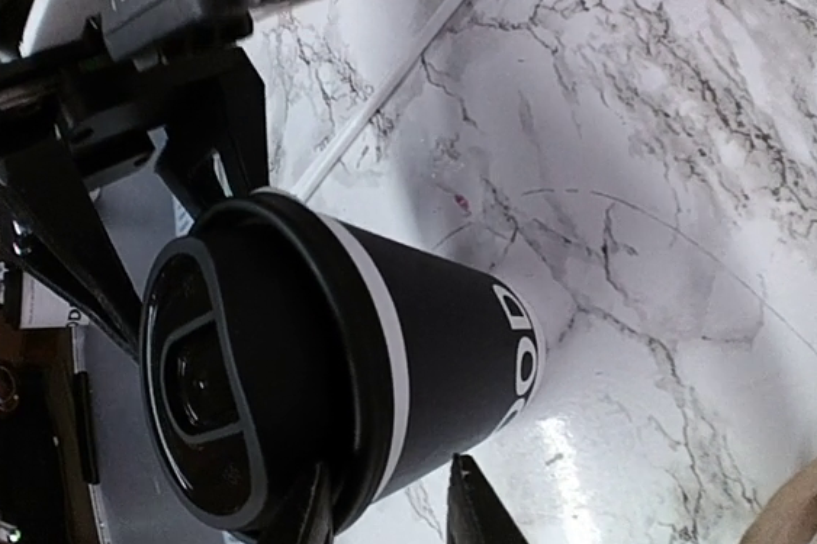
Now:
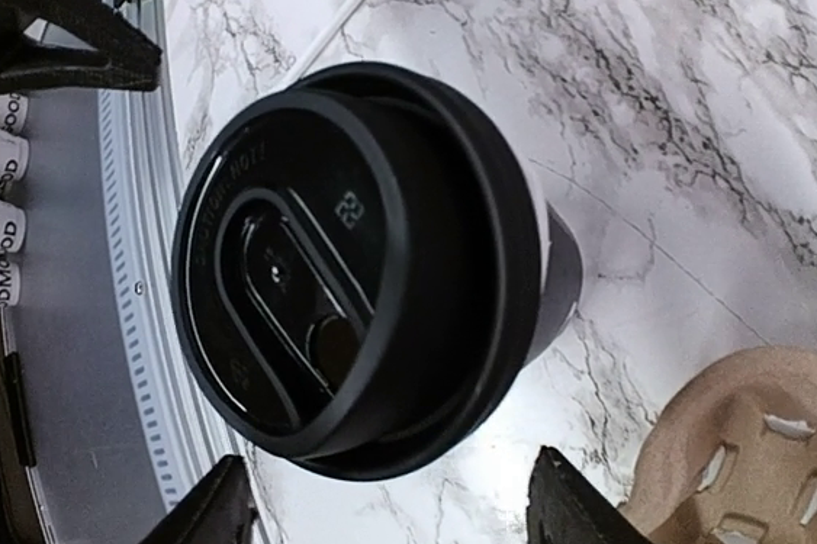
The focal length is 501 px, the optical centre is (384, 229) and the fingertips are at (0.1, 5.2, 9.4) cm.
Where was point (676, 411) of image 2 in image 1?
[782, 500]
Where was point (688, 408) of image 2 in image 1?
[794, 497]
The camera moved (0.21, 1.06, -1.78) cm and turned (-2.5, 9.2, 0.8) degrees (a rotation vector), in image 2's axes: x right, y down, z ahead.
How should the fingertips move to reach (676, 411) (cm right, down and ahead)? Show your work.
Same point in image 1: (782, 500)
Lens distortion: too large to triangulate
Depth ≈ 11.6 cm
Right of the camera ≈ 8.1 cm
Down from the camera ≈ 5.0 cm
Offset = (right, down, depth) − fingertips = (8.1, 5.0, 11.6) − (0.1, 5.2, 9.4) = (8.0, -0.2, 2.2) cm
Would closing now pinch that exact spot? no
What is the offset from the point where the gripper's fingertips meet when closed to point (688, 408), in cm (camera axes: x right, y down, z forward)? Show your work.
Same point in image 1: (794, 497)
Lens distortion: too large to triangulate
Depth ≈ 11.4 cm
Right of the camera ≈ 8.4 cm
Down from the camera ≈ 4.9 cm
Offset = (right, down, depth) − fingertips = (8.4, 4.9, 11.4) − (0.1, 5.2, 9.4) = (8.3, -0.3, 2.0) cm
Would closing now pinch that exact spot? no
